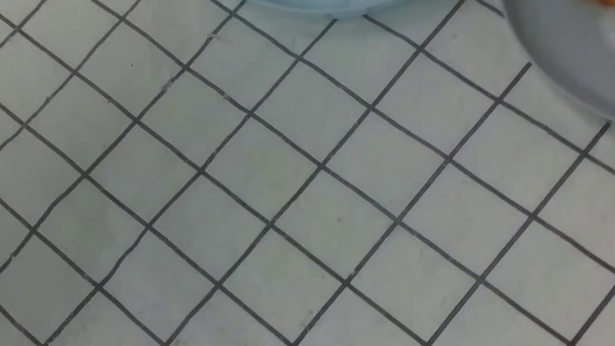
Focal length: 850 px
(1) The point at <126, 43> is how far from the camera in metres?
Solution: ~0.471 m.
(2) depth of the point at <442, 160>
Report lengths in metres.
Solution: ~0.424 m.
(3) Check whether the distance from the camera to the point at <496, 156> exceeds 0.2 m.
Solution: Yes.
